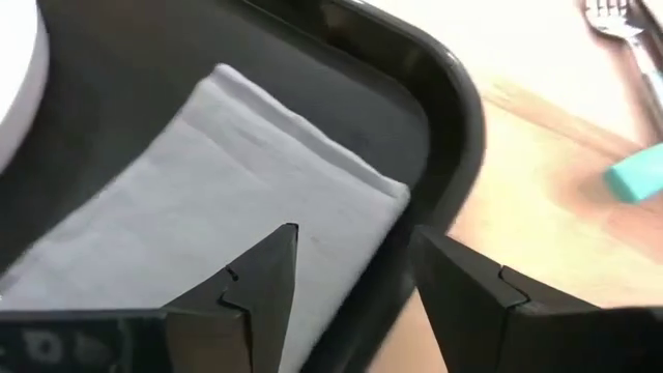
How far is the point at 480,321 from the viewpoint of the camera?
6.8 centimetres

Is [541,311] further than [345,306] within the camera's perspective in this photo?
No

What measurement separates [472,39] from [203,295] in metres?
0.212

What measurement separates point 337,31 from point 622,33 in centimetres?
17.4

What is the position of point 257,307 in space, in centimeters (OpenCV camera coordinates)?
(-1.4, 2.3, 6.5)

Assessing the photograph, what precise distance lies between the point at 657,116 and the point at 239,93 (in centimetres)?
23.2

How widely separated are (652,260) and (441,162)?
0.108m

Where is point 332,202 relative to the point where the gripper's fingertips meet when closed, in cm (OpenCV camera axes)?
(-0.9, -1.0, 6.7)

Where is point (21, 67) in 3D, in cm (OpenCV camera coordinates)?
(-16.3, -6.3, 17.7)

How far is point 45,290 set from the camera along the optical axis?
15.1cm

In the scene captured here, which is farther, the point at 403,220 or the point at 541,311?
the point at 403,220

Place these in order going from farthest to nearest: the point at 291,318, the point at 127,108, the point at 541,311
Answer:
the point at 127,108 → the point at 291,318 → the point at 541,311

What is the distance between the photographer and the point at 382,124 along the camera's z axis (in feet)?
0.607

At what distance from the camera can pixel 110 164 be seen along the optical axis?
0.585 feet

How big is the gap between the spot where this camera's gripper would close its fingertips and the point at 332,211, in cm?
6.6

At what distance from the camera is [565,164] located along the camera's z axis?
0.176 meters

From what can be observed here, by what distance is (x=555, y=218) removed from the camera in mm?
167

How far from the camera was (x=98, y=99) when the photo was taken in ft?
0.629

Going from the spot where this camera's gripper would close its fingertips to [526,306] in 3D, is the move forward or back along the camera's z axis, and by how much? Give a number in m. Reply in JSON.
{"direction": "back", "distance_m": 0.051}

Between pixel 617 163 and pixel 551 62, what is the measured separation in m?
0.069

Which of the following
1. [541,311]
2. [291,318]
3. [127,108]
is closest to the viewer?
[541,311]

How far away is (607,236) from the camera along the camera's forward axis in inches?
6.41

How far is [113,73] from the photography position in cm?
19.8

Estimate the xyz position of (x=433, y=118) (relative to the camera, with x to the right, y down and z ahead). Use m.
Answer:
(0.056, -0.036, 0.182)

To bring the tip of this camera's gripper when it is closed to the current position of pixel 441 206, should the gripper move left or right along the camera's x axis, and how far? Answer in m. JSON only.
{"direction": "right", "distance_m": 0.038}

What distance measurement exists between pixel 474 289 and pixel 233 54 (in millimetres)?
190

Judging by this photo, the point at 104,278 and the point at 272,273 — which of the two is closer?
the point at 272,273
